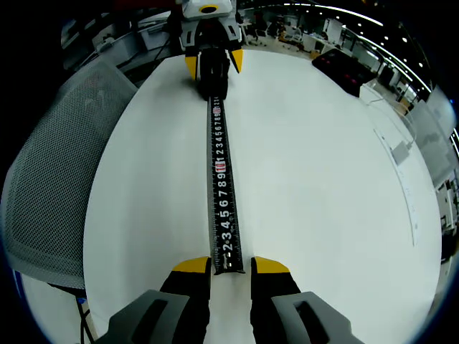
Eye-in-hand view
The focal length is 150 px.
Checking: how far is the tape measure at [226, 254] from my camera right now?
Roughly 11.6 cm from the viewpoint.

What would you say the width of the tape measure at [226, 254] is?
Approximately 2.5 cm.

